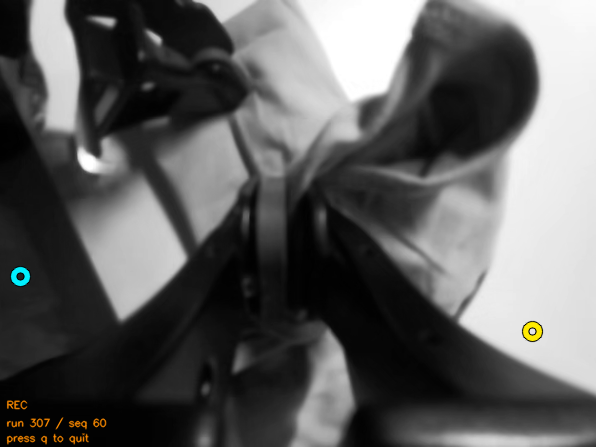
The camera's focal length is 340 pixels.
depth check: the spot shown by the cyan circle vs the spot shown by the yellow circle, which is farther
the spot shown by the cyan circle

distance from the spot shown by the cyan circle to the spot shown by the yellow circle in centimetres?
107.2 centimeters

